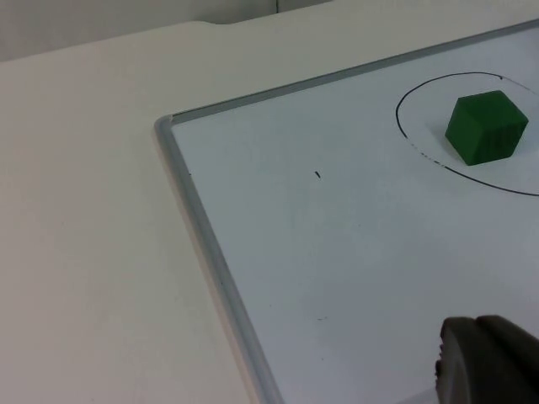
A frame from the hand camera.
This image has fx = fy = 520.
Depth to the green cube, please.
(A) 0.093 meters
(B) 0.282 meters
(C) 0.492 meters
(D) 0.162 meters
C
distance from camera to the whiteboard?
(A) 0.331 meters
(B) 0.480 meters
B
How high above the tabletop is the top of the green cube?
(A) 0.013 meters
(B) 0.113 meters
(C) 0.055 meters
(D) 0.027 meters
C
